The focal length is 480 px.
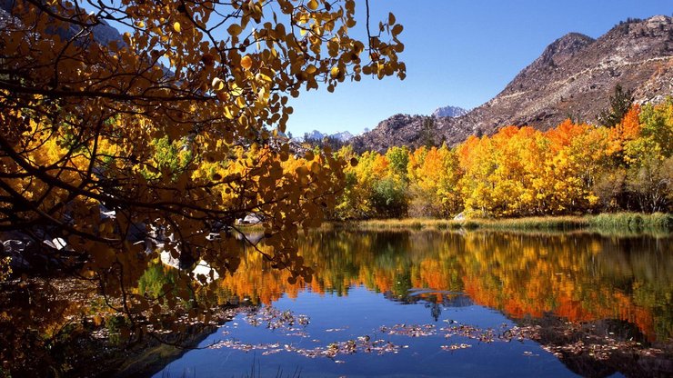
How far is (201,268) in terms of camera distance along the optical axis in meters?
21.8

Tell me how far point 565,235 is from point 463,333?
30.8 metres

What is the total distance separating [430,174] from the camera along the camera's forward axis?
64.5 m

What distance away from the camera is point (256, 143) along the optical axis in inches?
112

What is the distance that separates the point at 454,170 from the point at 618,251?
116 ft

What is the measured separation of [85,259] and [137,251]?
612 mm

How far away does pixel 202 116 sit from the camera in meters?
3.15

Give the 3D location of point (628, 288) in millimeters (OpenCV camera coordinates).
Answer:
(10709, 3647, 17688)

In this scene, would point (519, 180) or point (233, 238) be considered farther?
point (519, 180)

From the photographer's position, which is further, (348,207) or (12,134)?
(348,207)

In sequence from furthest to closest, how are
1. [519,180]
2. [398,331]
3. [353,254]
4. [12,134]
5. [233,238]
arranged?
1. [519,180]
2. [353,254]
3. [398,331]
4. [12,134]
5. [233,238]

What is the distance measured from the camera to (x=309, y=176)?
8.59ft

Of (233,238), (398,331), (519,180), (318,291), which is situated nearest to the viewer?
(233,238)

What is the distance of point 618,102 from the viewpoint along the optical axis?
6388 cm

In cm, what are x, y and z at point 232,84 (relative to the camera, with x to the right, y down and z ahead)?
(-49, -49, 227)

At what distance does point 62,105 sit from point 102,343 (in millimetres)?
9397

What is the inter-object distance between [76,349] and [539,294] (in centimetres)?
1465

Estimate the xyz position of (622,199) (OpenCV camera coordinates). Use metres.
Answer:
(31.98, 1.17, 54.00)

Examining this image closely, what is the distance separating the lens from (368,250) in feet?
113

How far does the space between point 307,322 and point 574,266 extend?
48.6 feet

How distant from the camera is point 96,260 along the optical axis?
86.7 inches

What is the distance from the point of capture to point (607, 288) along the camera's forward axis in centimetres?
1783

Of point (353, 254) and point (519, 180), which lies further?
point (519, 180)
